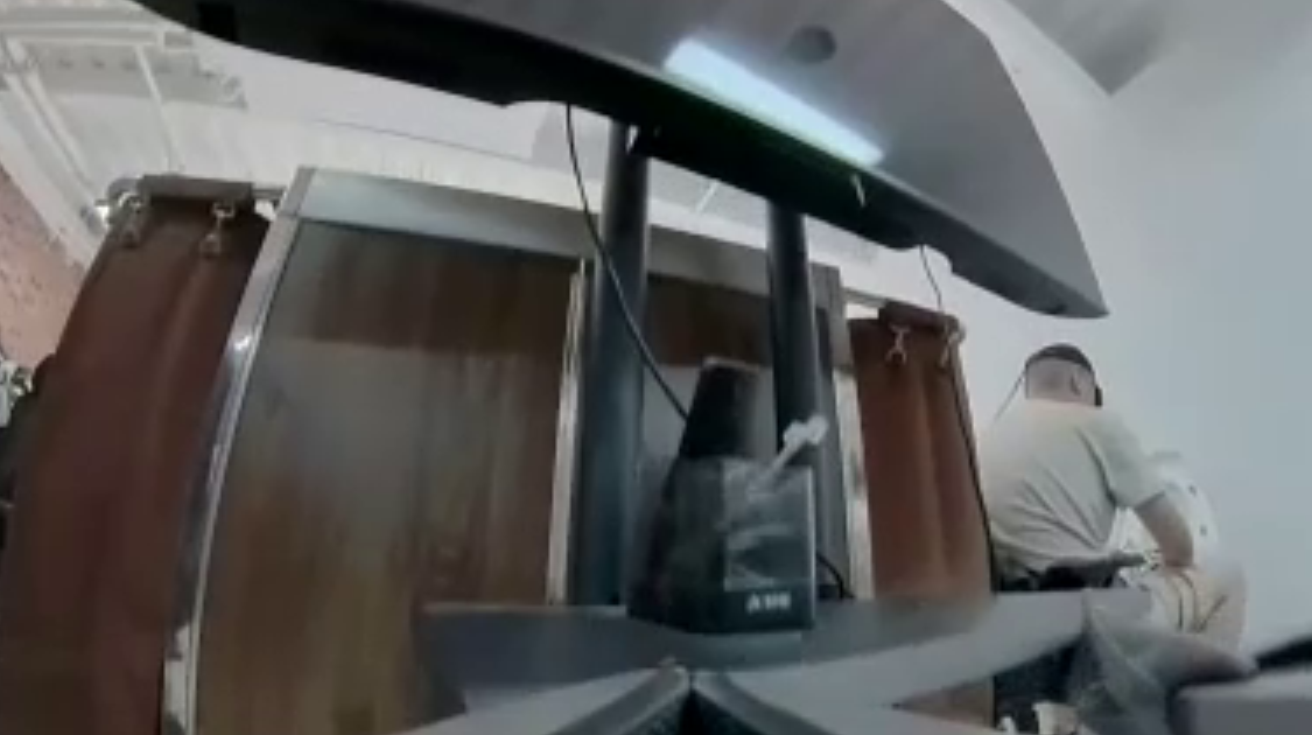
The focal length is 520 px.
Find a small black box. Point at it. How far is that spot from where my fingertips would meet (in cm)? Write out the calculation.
Where the fingertips would meet: at (723, 643), depth ≈ 11.0 cm
Small black box: at (729, 540), depth ≈ 24.7 cm
Forward = object depth - fingertip depth = 24.7 - 11.0 = 13.7 cm
Right of the fingertips ≈ 1.2 cm
Down from the fingertips ≈ 1.4 cm
Straight-line distance = sqrt(forward^2 + right^2 + down^2) = sqrt(13.7^2 + 1.2^2 + 1.4^2) = 13.8 cm
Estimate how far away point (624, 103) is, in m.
0.419
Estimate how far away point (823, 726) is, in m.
0.080
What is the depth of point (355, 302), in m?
0.532
